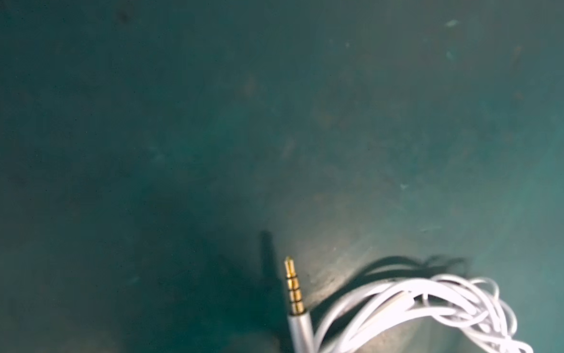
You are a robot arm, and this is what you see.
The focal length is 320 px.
(1) Order the spot at 507,256 and the spot at 28,217 by distance to the camera: which is closest?
Solution: The spot at 28,217.
(2) Depth to the spot at 419,16, please.
Solution: ~3.7 inches.
(3) depth from camera for the spot at 420,111
Solution: ~3.7 inches.
(4) Can you tell how far the spot at 93,95 is from the camera?
Solution: ~3.2 inches.
(5) how far away is the spot at 208,179 from the camera in this shot
Solution: ~3.4 inches.
(6) Quick one: depth of the spot at 489,127?
Solution: ~3.9 inches.
(7) Measure how far the spot at 420,111 and the spot at 28,217 are from each other.
Solution: ~4.1 inches.
(8) Taking depth into account, what's the distance between the spot at 507,256 and the spot at 489,127?
Solution: ~1.7 inches.
